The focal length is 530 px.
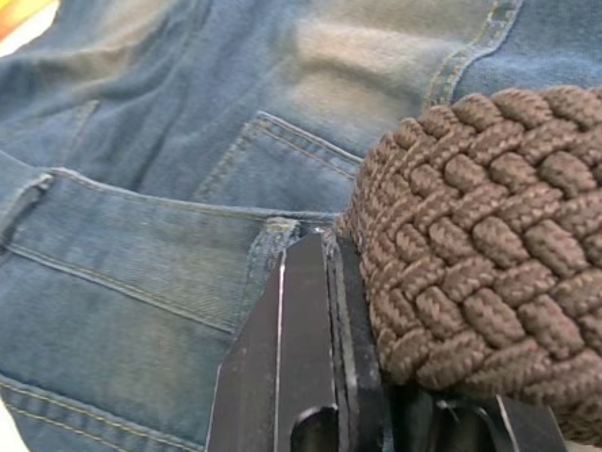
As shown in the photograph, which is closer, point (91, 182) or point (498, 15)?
point (498, 15)

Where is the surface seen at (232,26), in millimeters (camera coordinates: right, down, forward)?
(-37, -108, 294)

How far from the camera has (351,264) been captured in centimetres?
7.7

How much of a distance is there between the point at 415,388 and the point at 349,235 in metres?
0.030

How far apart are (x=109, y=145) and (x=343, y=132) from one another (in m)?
0.166

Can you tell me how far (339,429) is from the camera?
0.060 meters

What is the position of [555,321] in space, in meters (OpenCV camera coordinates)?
(0.028, 0.010, 0.057)

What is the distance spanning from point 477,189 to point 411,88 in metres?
0.147

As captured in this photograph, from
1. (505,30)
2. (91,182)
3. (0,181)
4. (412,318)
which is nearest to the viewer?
(412,318)

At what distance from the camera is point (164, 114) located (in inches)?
11.57

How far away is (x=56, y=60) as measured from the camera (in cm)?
41.2

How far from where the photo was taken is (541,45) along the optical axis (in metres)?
0.177

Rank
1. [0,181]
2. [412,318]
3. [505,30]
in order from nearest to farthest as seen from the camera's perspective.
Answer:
1. [412,318]
2. [505,30]
3. [0,181]

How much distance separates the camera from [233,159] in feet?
0.799

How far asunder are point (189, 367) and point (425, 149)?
0.145m

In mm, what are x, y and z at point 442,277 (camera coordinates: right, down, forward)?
(17, 6, 63)

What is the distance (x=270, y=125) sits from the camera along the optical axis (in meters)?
0.240

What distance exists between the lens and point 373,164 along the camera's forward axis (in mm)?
80

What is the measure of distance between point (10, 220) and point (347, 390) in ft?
0.785

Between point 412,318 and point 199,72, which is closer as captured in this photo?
point 412,318

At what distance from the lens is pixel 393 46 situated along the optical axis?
221 millimetres

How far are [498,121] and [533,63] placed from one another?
12.6 cm

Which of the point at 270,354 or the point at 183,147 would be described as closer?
the point at 270,354
